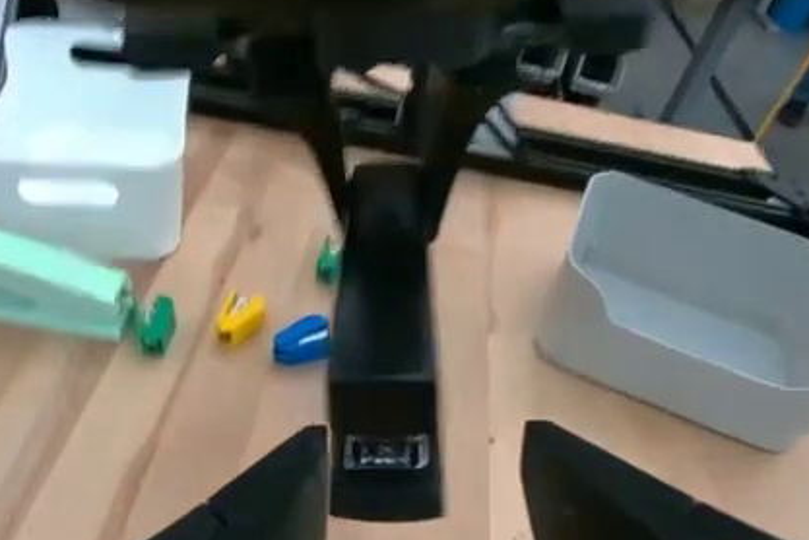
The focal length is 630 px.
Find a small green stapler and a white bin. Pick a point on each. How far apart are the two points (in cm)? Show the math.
Small green stapler: pixel (18, 280), depth: about 36.2 cm
White bin: pixel (699, 300), depth: about 48.9 cm
Gap across the image: about 46.2 cm
Depth gap = 48.9 - 36.2 = 12.7 cm
Straight-line distance = sqrt(gap across the image^2 + depth gap^2) = sqrt(46.2^2 + 12.7^2) = 47.9 cm
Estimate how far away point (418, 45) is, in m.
0.167
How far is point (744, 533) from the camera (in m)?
0.067
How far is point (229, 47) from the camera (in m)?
0.213
